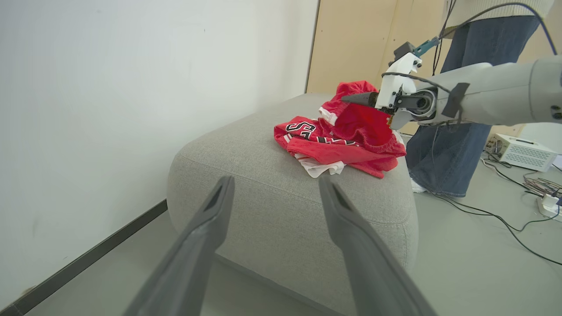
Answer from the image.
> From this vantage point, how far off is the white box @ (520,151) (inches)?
About 54.1 in.
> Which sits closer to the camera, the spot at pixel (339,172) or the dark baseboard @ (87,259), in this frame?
The spot at pixel (339,172).
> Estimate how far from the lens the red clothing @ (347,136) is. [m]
About 0.435 m.
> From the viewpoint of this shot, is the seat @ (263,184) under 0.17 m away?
No.
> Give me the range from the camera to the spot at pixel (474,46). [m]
About 0.706 m.
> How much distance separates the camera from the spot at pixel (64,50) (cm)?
About 40.6 cm.
